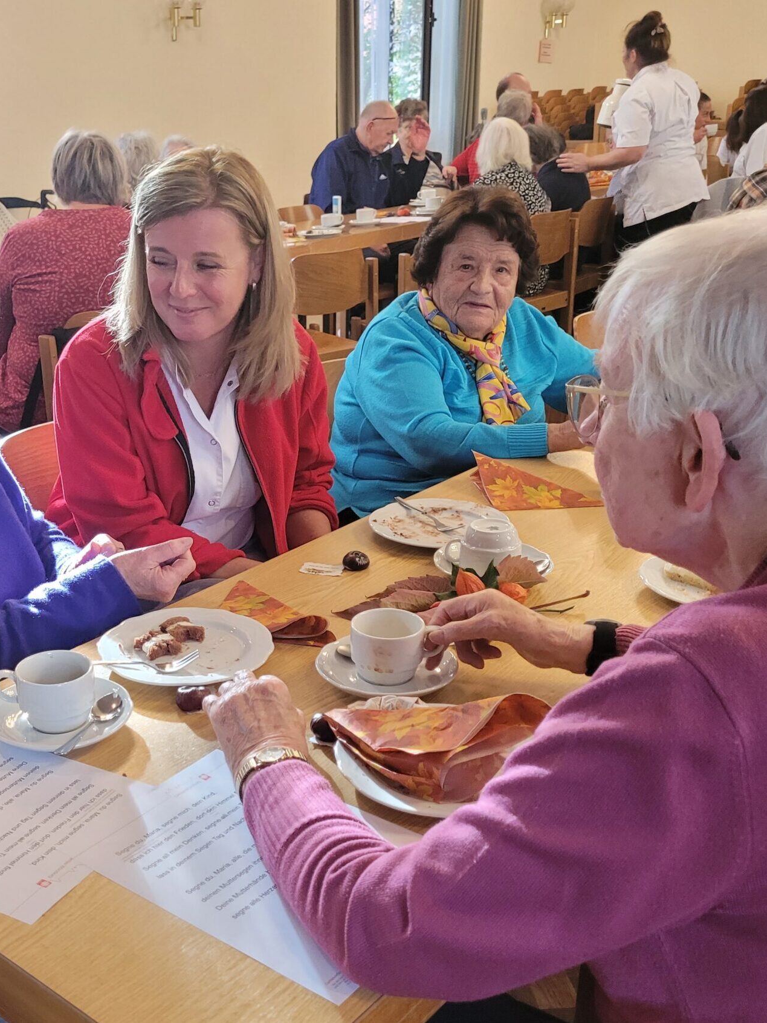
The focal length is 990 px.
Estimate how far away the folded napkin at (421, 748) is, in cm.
101.5
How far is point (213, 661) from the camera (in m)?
1.28
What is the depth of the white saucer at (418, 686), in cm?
120.0
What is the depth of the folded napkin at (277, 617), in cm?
135.4
